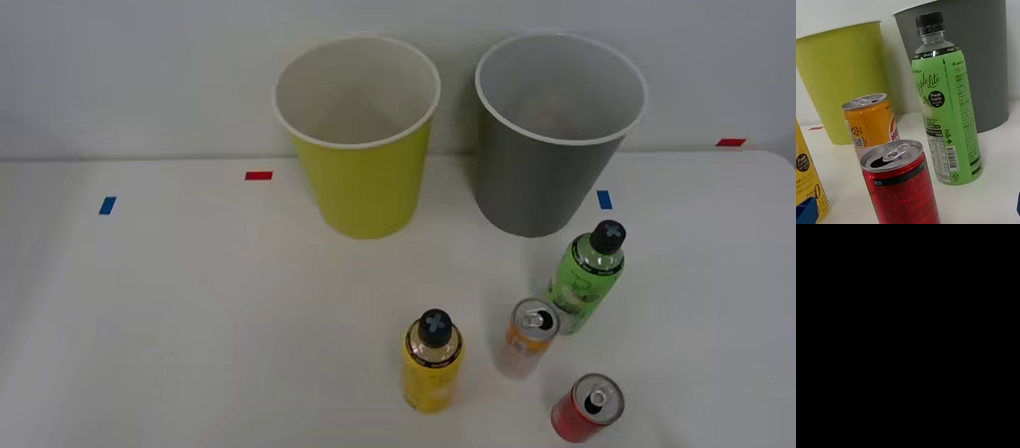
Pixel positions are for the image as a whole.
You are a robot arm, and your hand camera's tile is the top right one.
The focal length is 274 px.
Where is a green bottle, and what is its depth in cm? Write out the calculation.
Pixel: (946, 112)
Opposite edges: (928, 13), (960, 185)
Apparent size = √((960 − 928)² + (185 − 13)²) = 175 px
Physical size ≈ 20.7 cm
Distance = focal length × physical size / apparent size = 274 × 20.7 / 175 = 32.4 cm
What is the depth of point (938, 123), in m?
0.320
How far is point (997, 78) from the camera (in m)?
0.466
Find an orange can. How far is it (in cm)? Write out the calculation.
Pixel: (872, 122)
Opposite edges: (849, 131), (894, 116)
Apparent size = √((894 − 849)² + (131 − 116)²) = 47 px
Physical size ≈ 5.1 cm
Distance = focal length × physical size / apparent size = 274 × 5.1 / 47 = 29.7 cm
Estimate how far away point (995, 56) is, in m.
0.450
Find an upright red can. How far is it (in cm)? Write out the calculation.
Pixel: (904, 205)
Opposite edges: (876, 214), (934, 198)
Apparent size = √((934 − 876)² + (214 − 198)²) = 60 px
Physical size ≈ 5.0 cm
Distance = focal length × physical size / apparent size = 274 × 5.0 / 60 = 22.8 cm
